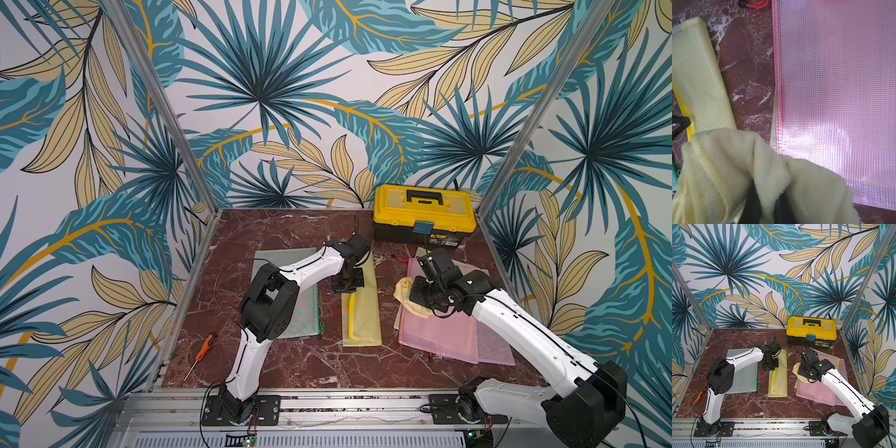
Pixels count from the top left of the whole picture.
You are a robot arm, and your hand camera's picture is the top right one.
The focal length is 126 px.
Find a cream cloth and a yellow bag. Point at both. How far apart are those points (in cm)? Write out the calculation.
Cream cloth: pixel (735, 174), depth ≈ 8.3 cm
Yellow bag: pixel (698, 83), depth ≈ 26.9 cm
Offset in the image plane ≈ 15.6 cm
Depth offset = 26.9 − 8.3 = 18.6 cm
Straight-line distance = √(offset in the image plane² + depth offset²) = √(15.6² + 18.6²) = 24.3 cm
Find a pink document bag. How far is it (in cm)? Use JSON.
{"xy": [861, 97], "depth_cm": 19.9}
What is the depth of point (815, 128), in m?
0.221
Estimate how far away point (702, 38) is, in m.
0.256
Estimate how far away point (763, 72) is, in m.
0.242
